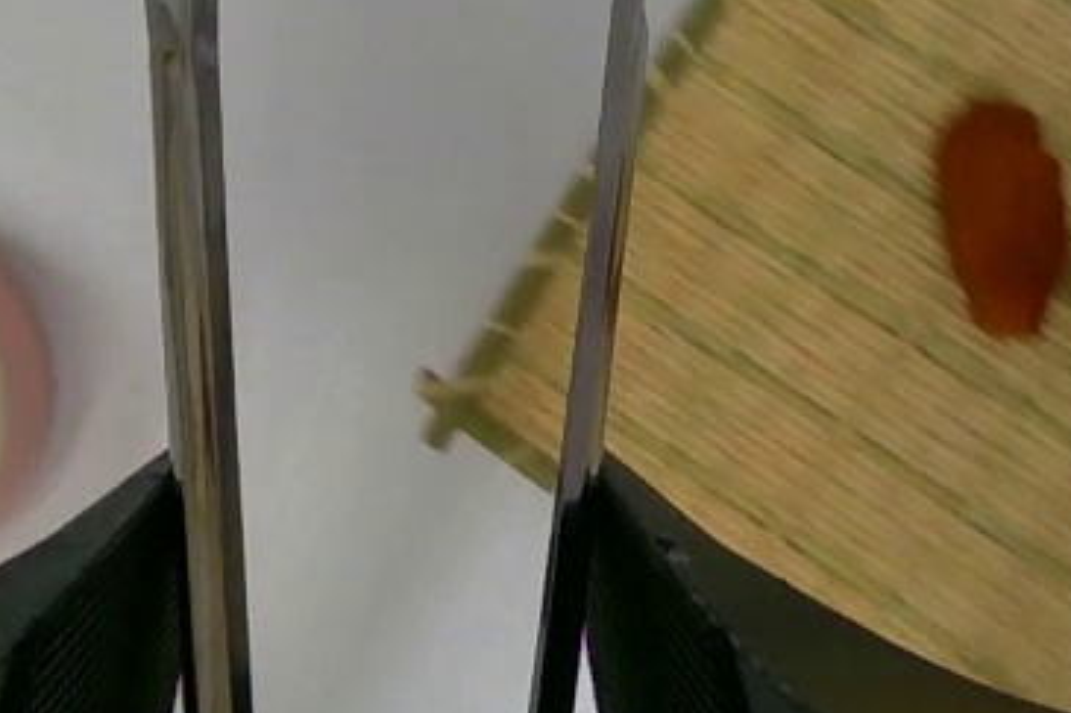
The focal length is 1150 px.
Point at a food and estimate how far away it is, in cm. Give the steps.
Location: (1002, 180)
Edges: (989, 100), (1019, 336)
Size in the image = √((1019 − 989)² + (336 − 100)²) = 238 px
Physical size ≈ 6.6 cm
Distance = focal length × physical size ÷ size in the image = 1150 × 6.6 ÷ 238 = 31.9 cm
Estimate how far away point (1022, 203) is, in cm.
31.3
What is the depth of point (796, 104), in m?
0.335
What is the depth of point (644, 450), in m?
0.340
